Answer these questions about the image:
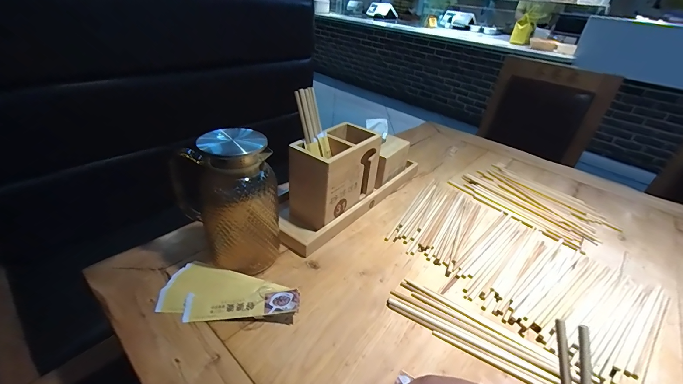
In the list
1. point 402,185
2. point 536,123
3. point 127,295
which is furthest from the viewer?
point 536,123

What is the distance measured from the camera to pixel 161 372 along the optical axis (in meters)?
0.358

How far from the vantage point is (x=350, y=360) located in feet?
1.288

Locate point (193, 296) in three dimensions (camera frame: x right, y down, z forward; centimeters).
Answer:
(-20.4, 14.4, 43.2)

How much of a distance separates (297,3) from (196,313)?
115.6cm

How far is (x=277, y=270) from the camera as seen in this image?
502mm

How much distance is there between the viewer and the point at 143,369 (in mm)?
361

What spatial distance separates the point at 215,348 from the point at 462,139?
93.7 centimetres

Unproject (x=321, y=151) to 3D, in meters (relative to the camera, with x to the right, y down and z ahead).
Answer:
(-0.036, -0.073, 0.561)

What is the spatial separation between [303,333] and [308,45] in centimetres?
116.2

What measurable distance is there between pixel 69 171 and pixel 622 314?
3.915 feet

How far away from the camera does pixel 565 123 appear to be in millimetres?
1319

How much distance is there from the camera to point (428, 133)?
1.041 metres

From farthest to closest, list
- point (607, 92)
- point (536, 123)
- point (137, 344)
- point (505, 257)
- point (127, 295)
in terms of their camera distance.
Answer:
point (536, 123) > point (607, 92) > point (505, 257) > point (127, 295) > point (137, 344)

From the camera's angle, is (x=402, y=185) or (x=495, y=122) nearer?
(x=402, y=185)

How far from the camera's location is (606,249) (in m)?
0.626

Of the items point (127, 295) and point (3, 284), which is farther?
point (3, 284)

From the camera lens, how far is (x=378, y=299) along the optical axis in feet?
1.546

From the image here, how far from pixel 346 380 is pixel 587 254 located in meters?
0.529

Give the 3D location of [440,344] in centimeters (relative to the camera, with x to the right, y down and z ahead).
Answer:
(13.3, 20.5, 42.1)

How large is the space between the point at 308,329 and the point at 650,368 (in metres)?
0.461

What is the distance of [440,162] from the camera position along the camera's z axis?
2.889ft

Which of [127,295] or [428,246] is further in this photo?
[428,246]
